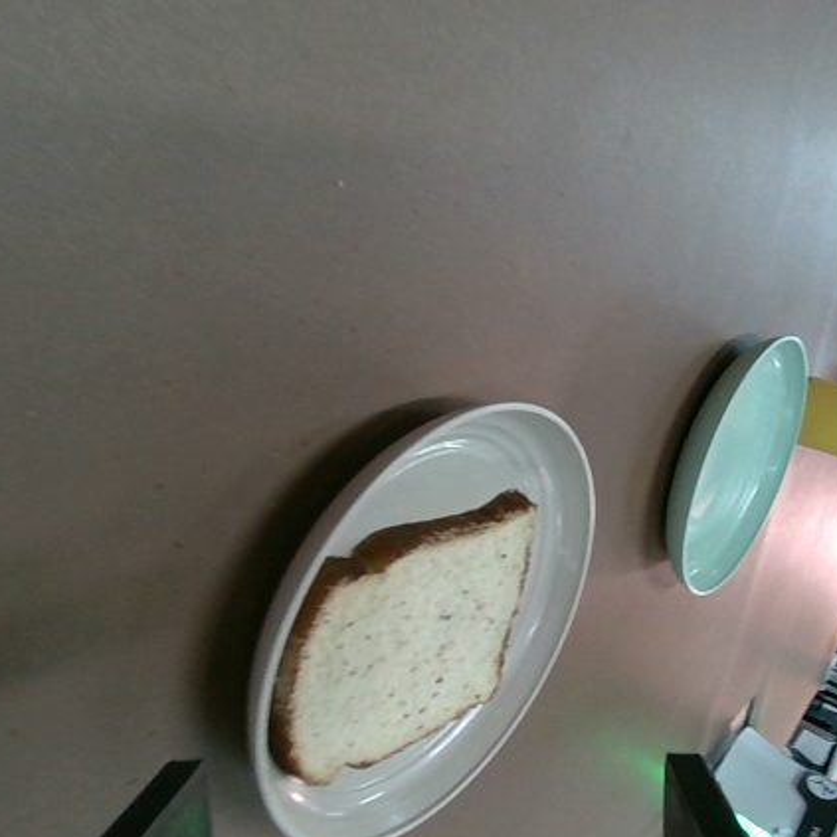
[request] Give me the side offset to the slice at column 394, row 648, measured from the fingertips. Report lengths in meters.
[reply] left by 0.028 meters
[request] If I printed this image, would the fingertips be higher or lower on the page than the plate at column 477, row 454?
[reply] lower
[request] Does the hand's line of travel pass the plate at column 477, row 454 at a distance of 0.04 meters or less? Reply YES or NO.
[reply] NO
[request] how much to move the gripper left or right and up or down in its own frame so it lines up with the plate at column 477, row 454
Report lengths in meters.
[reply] right by 0.004 meters / up by 0.060 meters
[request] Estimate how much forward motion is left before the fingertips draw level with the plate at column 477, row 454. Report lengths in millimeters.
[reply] about 165 millimeters
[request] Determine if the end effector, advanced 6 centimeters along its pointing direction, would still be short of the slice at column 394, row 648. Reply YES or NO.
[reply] YES
